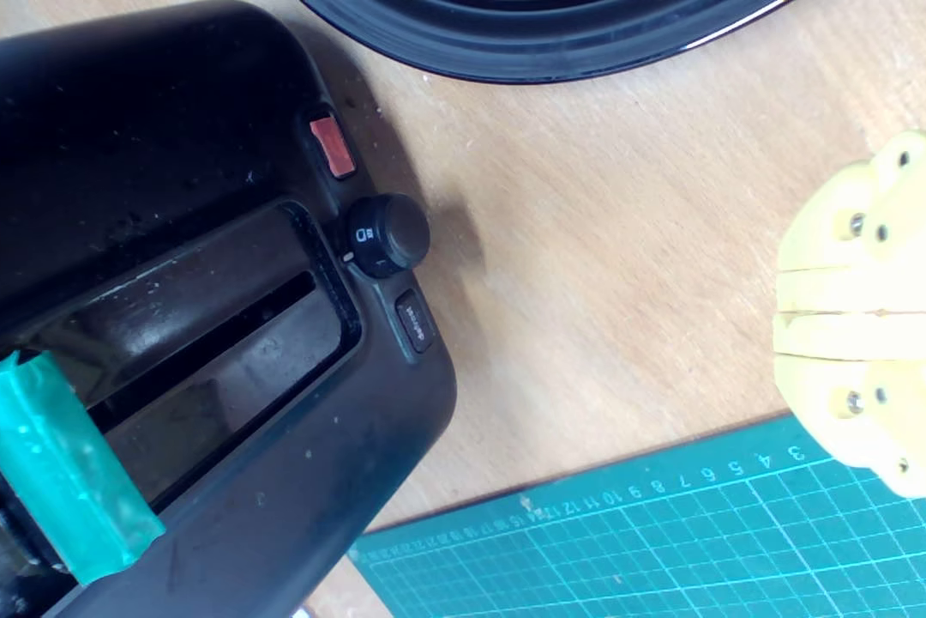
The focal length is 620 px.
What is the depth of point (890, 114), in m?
0.213
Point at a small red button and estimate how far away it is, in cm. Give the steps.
Position in the image: (323, 127)
Opposite edges: (320, 119), (347, 175)
Span in the image = √((347 − 320)² + (175 − 119)²) = 62 px
True span ≈ 2.8 cm
Distance = focal length × true span / span in the image = 620 × 2.8 / 62 = 28.0 cm
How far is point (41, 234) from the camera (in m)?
0.195
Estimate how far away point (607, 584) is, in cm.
39.6
